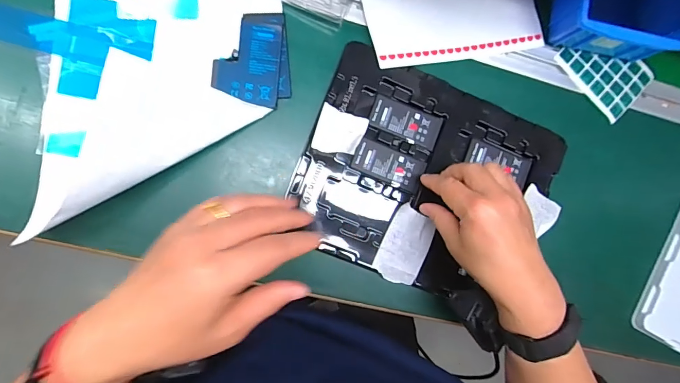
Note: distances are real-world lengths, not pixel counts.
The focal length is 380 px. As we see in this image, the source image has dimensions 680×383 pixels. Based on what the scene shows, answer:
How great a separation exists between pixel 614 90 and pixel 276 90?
400 millimetres

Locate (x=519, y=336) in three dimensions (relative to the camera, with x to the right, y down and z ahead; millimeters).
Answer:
(157, 127, 331)

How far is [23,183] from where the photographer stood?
35.6 cm

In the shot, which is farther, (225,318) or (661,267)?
(661,267)

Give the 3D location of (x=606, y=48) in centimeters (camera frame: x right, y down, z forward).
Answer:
(31.6, -17.0, 45.0)

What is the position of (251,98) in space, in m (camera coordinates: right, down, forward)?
(-0.090, -0.094, 0.385)

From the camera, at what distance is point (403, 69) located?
1.334ft

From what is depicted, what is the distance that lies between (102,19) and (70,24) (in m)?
0.030

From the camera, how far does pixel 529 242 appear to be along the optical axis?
32.5 centimetres

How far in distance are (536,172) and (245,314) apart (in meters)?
0.357

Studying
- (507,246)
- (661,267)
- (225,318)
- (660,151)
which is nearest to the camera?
(225,318)

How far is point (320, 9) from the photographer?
15.80 inches

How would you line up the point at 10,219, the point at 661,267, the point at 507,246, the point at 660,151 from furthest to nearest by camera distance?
1. the point at 660,151
2. the point at 661,267
3. the point at 10,219
4. the point at 507,246

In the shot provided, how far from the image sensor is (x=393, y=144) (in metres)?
0.410

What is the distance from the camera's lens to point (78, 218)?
341 millimetres

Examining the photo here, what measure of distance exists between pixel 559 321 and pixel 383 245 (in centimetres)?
16.9

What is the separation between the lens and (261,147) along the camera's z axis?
39.5cm

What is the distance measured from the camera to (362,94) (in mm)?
406

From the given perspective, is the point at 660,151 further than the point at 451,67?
Yes

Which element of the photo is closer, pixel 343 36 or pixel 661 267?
pixel 343 36

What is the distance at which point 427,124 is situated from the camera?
1.361 feet

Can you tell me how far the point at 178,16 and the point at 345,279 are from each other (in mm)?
318

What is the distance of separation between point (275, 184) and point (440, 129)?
189 millimetres
